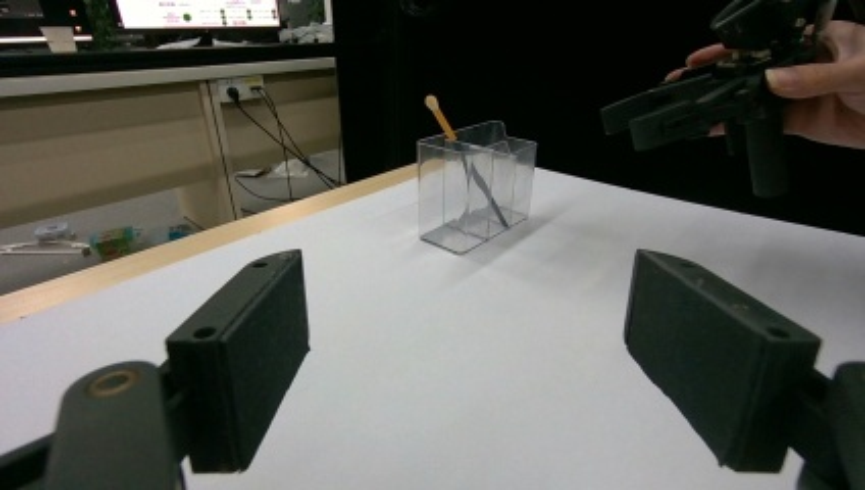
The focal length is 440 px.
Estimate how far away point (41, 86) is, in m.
1.124
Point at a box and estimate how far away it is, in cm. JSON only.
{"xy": [476, 168], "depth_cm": 39.8}
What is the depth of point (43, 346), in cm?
30.4
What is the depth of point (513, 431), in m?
0.246
